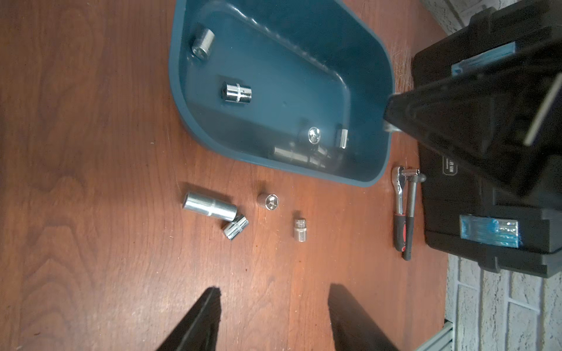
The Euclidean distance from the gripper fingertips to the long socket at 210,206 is 11.1 centimeters.
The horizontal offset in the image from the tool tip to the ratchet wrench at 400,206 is 23.5 centimeters right.
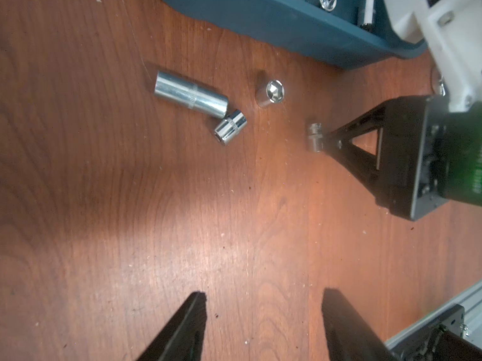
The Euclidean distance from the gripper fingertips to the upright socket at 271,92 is 13.5 centimeters.
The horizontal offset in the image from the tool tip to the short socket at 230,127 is 2.8 centimeters left.
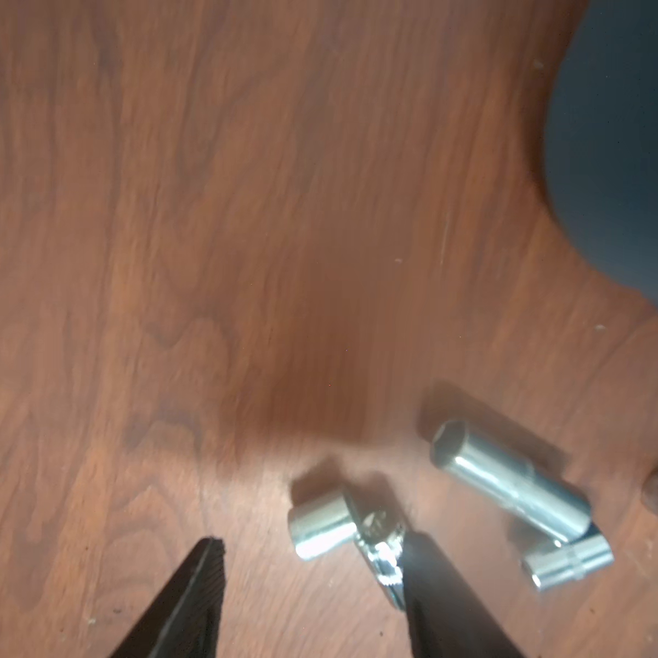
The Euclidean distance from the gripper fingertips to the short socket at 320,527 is 1.7 centimeters.
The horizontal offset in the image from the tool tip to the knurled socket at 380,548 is 1.9 centimeters right.
